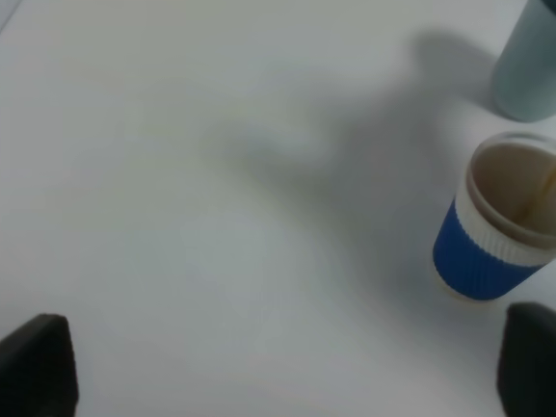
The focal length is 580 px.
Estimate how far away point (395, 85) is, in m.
0.567
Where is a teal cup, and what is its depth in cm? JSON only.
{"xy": [527, 65], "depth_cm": 49.5}
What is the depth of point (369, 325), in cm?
42.2
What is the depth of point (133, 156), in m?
0.512
